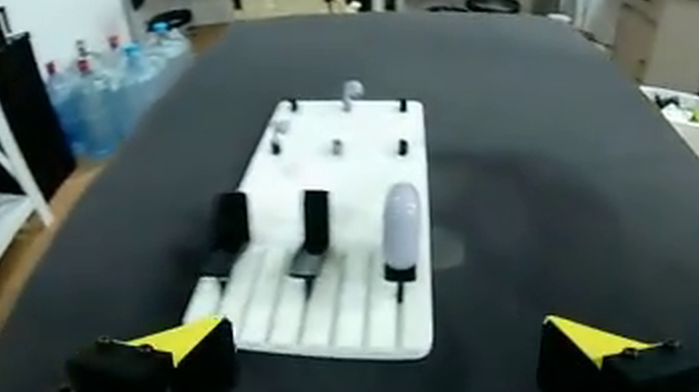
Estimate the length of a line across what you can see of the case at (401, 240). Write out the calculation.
Physical size ≈ 6.0 cm
Edges: (399, 282), (404, 182)
Size in pixels = √((404 - 399)² + (282 - 182)²) = 100 px
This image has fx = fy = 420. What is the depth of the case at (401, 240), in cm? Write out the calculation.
Distance from the camera = focal length · physical size / size in pixels = 420 · 6.0 / 100 = 25.2 cm
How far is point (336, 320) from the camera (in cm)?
24.8
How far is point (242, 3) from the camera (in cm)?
153.7
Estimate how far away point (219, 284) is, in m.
0.266
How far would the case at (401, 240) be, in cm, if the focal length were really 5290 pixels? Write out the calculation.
Distance from the camera = focal length · physical size / size in pixels = 5290 · 6.0 / 100 = 317.4 cm
